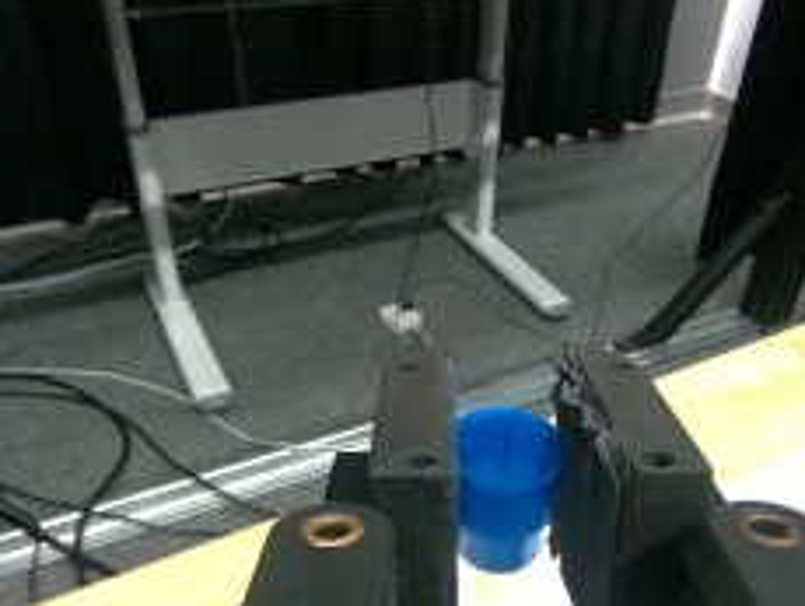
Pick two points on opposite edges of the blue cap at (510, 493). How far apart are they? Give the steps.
Physical size ~ 2.1 cm
Edge pixels: (507, 407), (514, 571)
Size in pixels = sqrt((514 - 507)**2 + (571 - 407)**2) = 164 px
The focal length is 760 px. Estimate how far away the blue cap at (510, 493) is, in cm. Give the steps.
Depth = focal length * physical size / size in pixels = 760 * 2.1 / 164 = 9.7 cm
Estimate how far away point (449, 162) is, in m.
2.32
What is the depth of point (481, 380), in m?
1.46
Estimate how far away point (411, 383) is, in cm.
9.6
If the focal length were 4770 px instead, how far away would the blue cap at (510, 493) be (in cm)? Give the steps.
Depth = focal length * physical size / size in pixels = 4770 * 2.1 / 164 = 61.1 cm
